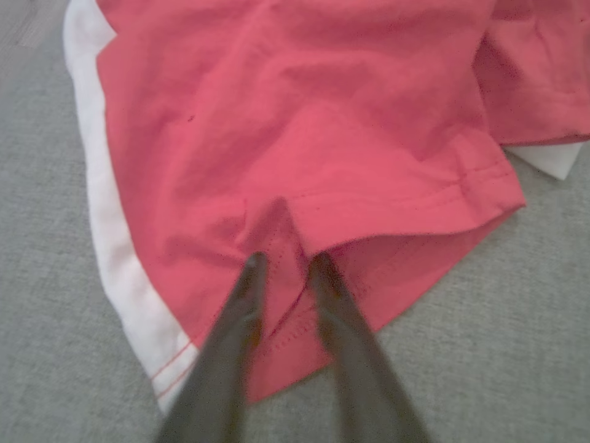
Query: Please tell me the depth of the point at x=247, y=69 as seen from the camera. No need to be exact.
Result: That's 11 centimeters.
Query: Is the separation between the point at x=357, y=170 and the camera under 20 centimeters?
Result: yes
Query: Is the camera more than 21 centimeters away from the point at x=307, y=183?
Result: no
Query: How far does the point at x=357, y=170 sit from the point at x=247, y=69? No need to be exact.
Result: Roughly 6 centimeters in a straight line.
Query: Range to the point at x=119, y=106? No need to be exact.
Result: Roughly 10 centimeters from the viewpoint.
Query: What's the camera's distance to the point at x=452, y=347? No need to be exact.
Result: Depth: 10 centimeters.
